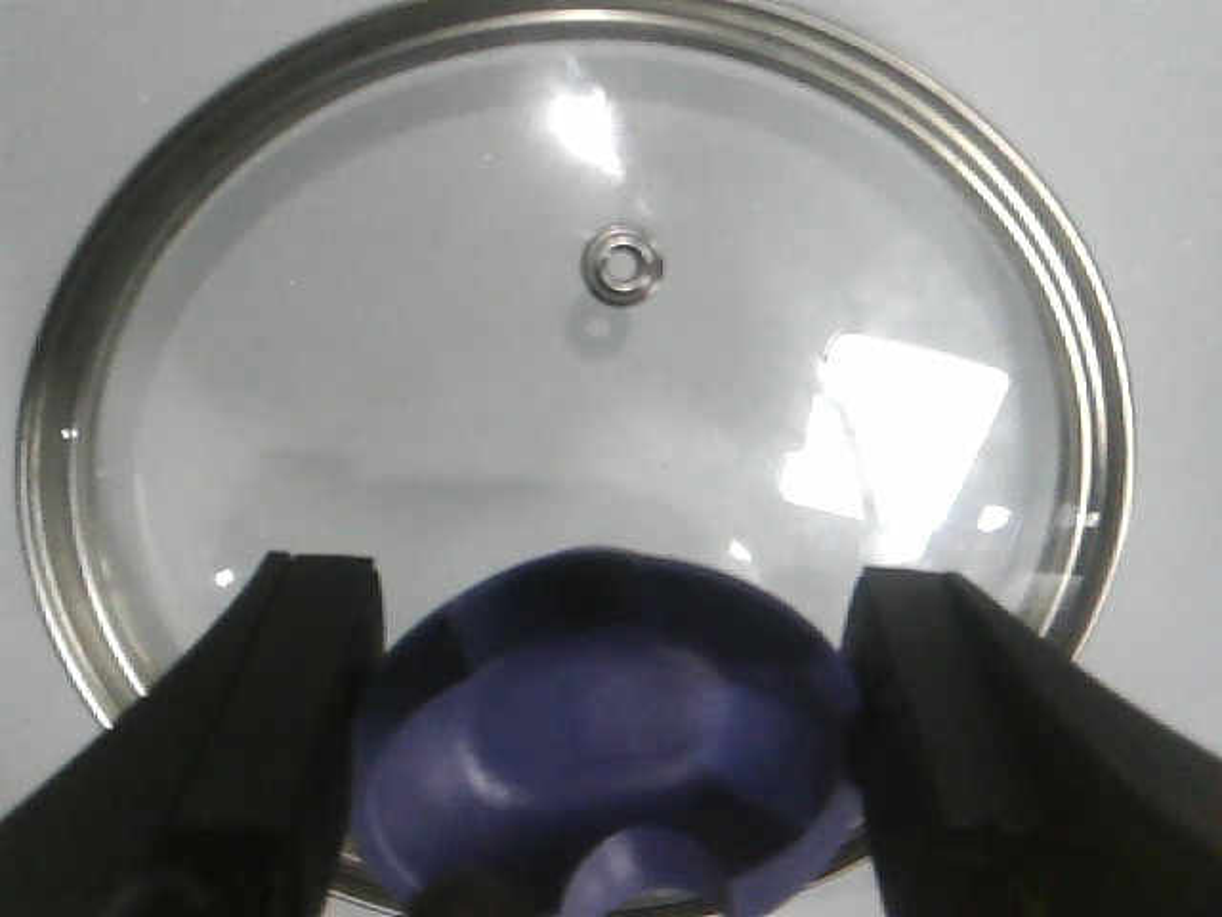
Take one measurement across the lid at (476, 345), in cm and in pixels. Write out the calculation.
Actual span ≈ 16.5 cm
Endpoints: (29, 380), (1104, 297)
Apparent span = sqrt((1104 - 29)^2 + (380 - 297)^2) = 1078 px
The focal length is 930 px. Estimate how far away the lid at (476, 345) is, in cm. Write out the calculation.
Distance from the camera = focal length * actual span / apparent span = 930 * 16.5 / 1078 = 14.2 cm
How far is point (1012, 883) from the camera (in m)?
0.08
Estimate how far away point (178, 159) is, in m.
0.14
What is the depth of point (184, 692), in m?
0.08
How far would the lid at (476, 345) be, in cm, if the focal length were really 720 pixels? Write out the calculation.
Distance from the camera = focal length * actual span / apparent span = 720 * 16.5 / 1078 = 11.0 cm
